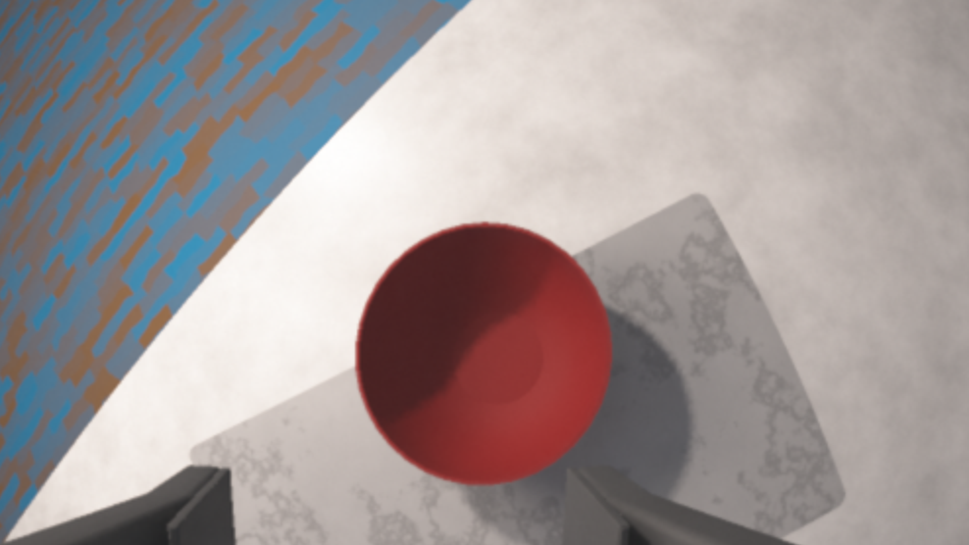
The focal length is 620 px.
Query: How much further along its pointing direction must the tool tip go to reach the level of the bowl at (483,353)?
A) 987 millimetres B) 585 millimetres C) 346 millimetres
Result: C)
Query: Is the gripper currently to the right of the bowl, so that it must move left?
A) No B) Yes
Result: A)
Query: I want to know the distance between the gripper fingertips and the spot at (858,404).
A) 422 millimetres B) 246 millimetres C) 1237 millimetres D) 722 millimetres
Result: A)
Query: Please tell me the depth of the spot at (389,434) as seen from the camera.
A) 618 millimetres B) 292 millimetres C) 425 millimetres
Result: C)
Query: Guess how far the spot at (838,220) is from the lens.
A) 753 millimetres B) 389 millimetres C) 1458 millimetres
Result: B)
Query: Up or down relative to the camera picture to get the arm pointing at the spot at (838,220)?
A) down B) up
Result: B)
